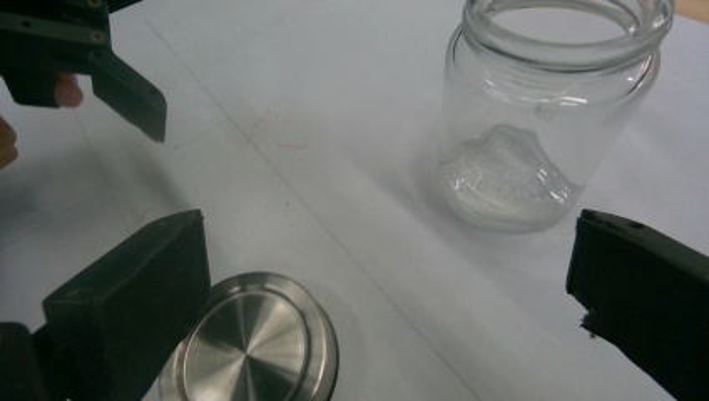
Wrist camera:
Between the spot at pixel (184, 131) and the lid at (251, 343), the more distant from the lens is the spot at pixel (184, 131).
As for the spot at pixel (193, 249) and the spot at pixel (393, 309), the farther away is the spot at pixel (393, 309).
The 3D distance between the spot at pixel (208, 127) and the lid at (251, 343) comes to 6.6 inches.
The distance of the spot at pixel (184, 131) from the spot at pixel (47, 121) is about 4.9 inches.
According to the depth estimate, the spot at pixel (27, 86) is 6.0 inches from the camera.
